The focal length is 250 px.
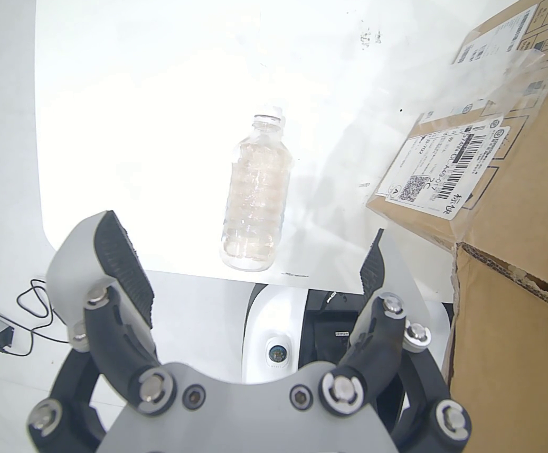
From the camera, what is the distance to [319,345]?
2.179ft

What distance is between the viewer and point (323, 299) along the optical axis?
0.660m

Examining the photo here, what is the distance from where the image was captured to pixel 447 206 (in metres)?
0.187

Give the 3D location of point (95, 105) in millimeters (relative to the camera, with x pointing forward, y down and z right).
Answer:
(285, -151, -224)

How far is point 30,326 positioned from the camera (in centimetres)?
102.4

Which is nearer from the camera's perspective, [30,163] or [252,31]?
[252,31]

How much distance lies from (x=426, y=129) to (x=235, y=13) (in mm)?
249

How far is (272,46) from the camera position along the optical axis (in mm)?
280

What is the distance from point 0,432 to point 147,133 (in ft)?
6.881

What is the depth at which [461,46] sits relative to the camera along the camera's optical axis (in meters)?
0.287

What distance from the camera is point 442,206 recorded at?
7.54 inches

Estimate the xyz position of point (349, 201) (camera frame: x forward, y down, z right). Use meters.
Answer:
(0.328, -0.032, 0.096)

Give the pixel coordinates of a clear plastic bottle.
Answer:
(255,195)

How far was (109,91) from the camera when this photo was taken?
0.282 metres

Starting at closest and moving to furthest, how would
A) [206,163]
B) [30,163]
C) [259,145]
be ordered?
[259,145], [206,163], [30,163]

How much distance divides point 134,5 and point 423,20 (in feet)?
1.104

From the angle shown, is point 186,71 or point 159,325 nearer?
point 186,71

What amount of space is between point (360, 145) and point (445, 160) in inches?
4.49
